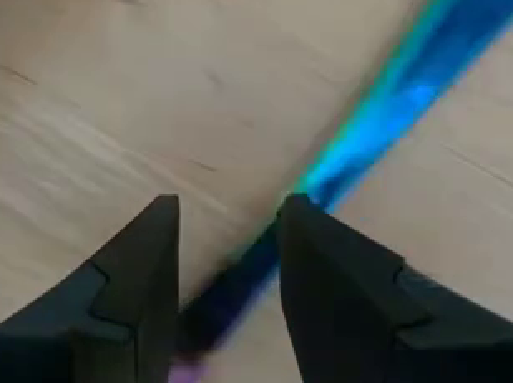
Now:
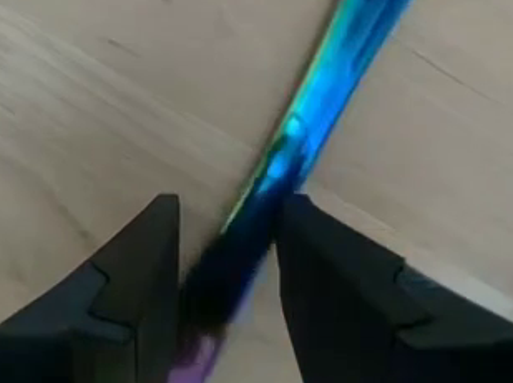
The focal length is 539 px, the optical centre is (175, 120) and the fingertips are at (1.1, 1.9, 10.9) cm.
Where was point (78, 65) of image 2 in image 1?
[167, 182]
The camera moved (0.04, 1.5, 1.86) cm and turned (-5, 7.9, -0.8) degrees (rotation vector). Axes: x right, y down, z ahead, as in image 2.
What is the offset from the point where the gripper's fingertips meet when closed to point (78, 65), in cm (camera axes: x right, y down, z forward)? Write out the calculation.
In image 1: (167, 182)
Lens distortion: small
Without the rotation = (167, 182) rotated by (5, -7.9, 0.8) degrees = (92, 134)
Shift in y = 134 − 65 = 69 px
Pixels from centre = 134 − 120 = 14 px
Depth = (focal length × move down − pixels from centre × move ahead) / shift = (539 × 1.5 − 14 × 1.86) / 69 = (808.5 − 26.04) / 69 = 782.46 / 69 = 11.3 cm
Right of the camera = (x − centre x) × depth / focal length = (78 − 175) × 11.3 / 539 = -2.0 cm
Down from the camera = (y − centre y) × depth / focal length = (65 − 120) × 11.3 / 539 = -1.2 cm
From the fingertips = (right, down, depth) − fingertips = (-2.0, -1.2, 11.3) − (1.1, 1.9, 10.9) = (-3.1, -3.1, 0.4) cm
Between the fingers? no
